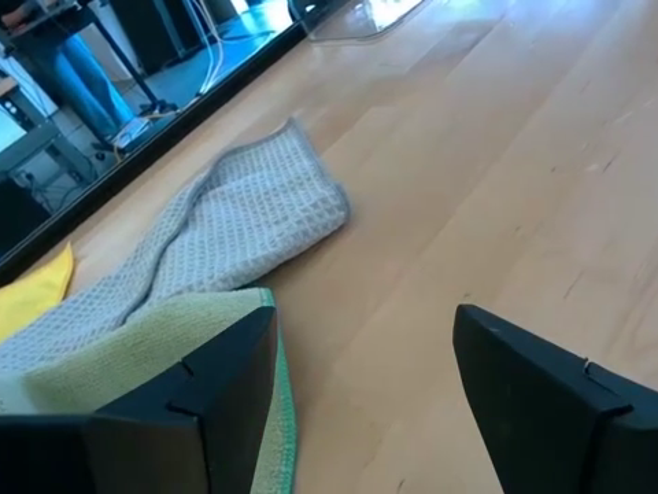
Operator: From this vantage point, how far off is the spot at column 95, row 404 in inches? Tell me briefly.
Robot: 9.1 inches, roughly.
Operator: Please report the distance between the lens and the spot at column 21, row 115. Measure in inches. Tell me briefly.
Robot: Close to 105.1 inches.
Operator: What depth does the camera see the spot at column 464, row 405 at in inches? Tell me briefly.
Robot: About 3.5 inches from the camera.
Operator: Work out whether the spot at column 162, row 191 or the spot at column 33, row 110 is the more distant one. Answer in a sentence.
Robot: The farther one is the spot at column 33, row 110.
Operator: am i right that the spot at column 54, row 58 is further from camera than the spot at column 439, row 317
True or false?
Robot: true
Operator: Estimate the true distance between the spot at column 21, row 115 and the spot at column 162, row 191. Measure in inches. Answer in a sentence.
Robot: I get 114.9 inches.
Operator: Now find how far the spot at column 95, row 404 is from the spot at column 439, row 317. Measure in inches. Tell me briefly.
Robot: Just about 7.3 inches.
